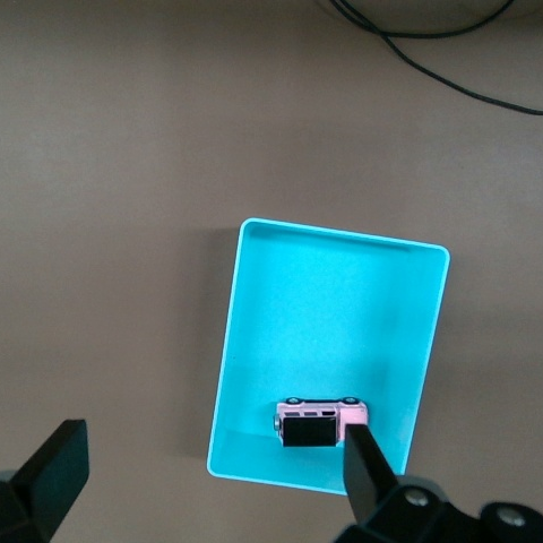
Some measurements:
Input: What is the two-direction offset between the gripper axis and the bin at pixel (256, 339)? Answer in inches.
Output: right by 1.0 inches, down by 3.3 inches
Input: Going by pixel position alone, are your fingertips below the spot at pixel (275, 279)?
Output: yes
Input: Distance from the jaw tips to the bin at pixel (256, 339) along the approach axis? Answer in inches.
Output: roughly 17.2 inches
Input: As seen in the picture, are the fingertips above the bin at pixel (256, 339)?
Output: no
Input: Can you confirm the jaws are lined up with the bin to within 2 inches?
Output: no
